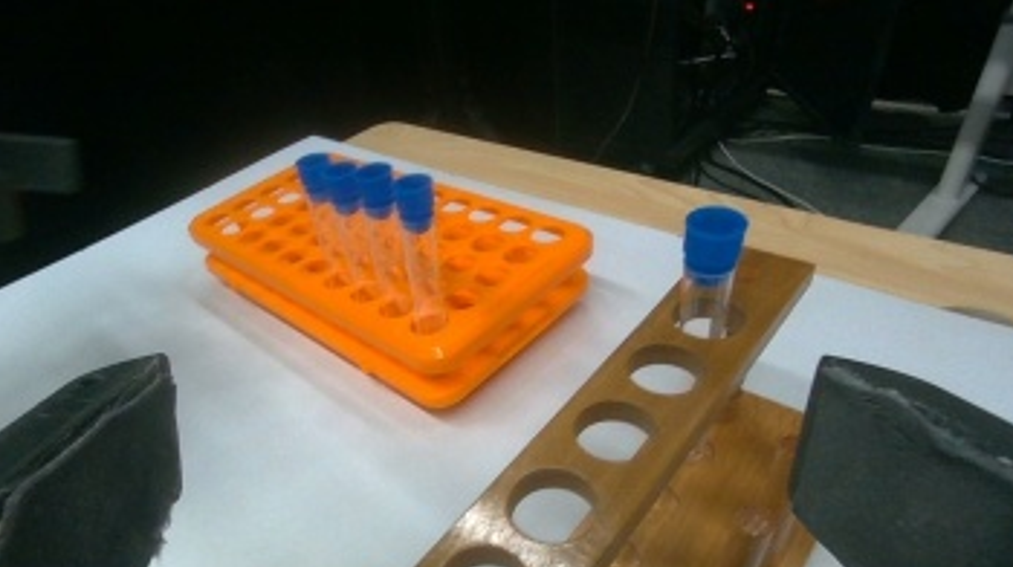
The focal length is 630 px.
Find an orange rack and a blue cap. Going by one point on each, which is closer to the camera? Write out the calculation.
Orange rack: pixel (516, 250), depth ≈ 32.7 cm
Blue cap: pixel (716, 224), depth ≈ 17.6 cm
Depths: 17.6 < 32.7
Closer to the camera: blue cap
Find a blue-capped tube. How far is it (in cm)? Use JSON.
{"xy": [412, 189], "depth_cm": 24.1}
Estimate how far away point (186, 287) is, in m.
0.452
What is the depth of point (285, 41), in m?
1.285
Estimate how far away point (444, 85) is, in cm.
159.7
